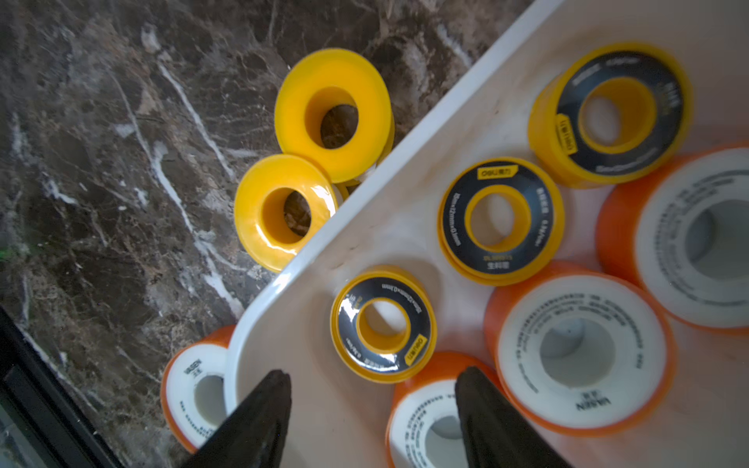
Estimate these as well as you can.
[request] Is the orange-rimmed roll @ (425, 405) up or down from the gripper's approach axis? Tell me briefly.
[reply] You'd move down.
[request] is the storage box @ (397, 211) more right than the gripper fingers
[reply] yes
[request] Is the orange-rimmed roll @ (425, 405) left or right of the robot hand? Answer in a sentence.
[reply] With the gripper as reference, the orange-rimmed roll @ (425, 405) sits to the right.
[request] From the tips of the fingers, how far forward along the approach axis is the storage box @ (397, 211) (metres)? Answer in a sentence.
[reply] In the pointing direction, the distance still to close between the jaws and the storage box @ (397, 211) is 0.071 m.
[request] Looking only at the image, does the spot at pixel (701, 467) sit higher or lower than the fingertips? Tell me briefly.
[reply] In the image, the spot at pixel (701, 467) appears lower than the fingertips.
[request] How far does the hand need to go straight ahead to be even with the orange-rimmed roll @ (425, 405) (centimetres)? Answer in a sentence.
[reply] The forward offset of the orange-rimmed roll @ (425, 405) from the gripper's fingertips along the gripper's axis is 1.8 cm.
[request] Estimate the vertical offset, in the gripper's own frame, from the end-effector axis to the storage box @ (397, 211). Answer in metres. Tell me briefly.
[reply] It's 0.033 m up.
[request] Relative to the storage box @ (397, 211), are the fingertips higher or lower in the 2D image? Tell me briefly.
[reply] The fingertips are lower in the 2D image.
